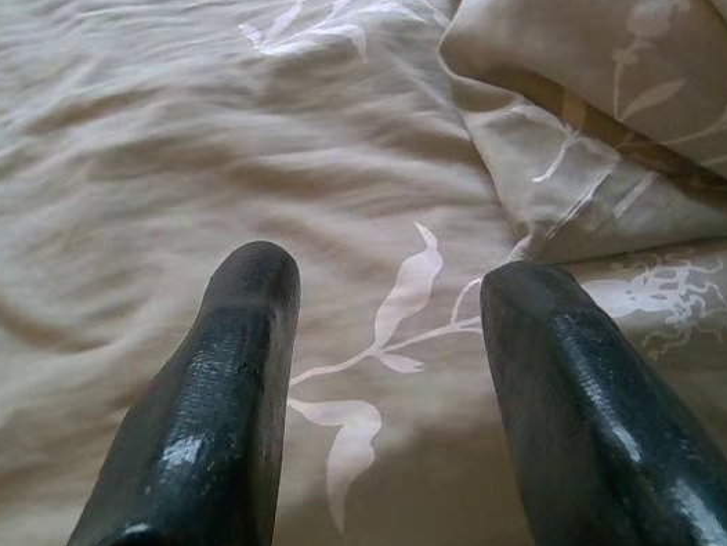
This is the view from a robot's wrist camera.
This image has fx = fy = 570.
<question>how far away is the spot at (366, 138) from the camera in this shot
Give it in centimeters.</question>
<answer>Approx. 30.4cm</answer>
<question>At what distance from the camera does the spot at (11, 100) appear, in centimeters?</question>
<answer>Approx. 33.1cm</answer>
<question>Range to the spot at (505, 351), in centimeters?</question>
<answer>Approx. 9.3cm</answer>
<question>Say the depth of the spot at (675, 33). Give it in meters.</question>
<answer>Approx. 0.237m</answer>
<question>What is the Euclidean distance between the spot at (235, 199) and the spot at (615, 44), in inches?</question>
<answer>Approx. 7.8in</answer>
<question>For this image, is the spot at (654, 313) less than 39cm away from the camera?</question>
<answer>Yes</answer>
